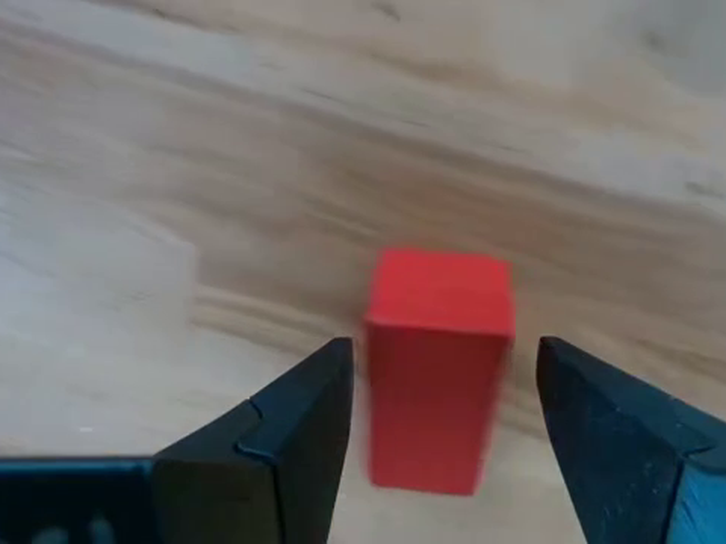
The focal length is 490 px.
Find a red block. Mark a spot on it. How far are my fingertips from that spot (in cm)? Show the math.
Where the fingertips would meet: pixel (452, 357), depth ≈ 10.9 cm
Red block: pixel (440, 309), depth ≈ 10.3 cm
Ahead = object depth - fingertip depth = 10.3 - 10.9 = -0.6 cm
Right of the fingertips ≈ -0.3 cm
Down from the fingertips ≈ -1.1 cm
Total distance = sqrt(ahead^2 + right^2 + down^2) = sqrt((-0.6)^2 + (-0.3)^2 + (-1.1)^2) = 1.3 cm
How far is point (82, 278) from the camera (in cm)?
13.1
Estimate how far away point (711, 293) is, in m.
0.120
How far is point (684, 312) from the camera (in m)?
0.122
